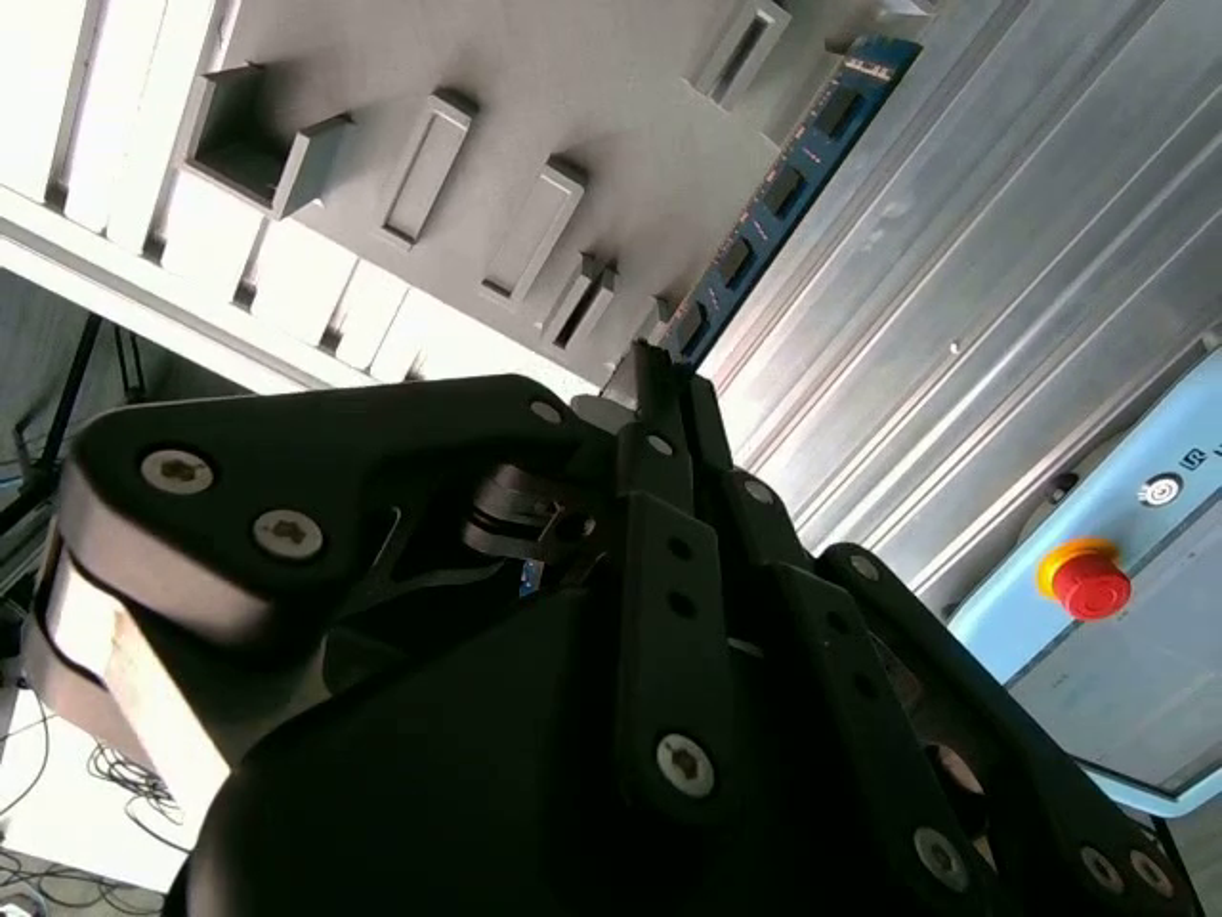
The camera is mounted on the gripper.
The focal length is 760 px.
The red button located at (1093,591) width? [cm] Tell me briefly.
To fit around the red button located at (1093,591), the fingers should spread 3.0 cm.
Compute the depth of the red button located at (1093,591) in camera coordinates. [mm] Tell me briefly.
The distance between the lens and the red button located at (1093,591) is 327 mm.
